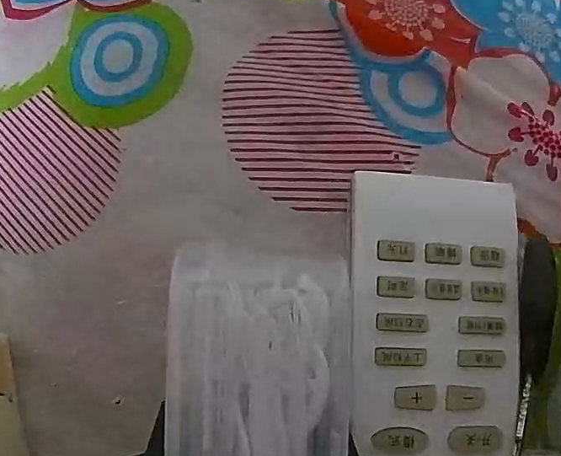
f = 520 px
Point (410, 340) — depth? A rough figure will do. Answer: 117mm
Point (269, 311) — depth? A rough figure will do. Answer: 88mm
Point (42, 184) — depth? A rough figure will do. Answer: 148mm
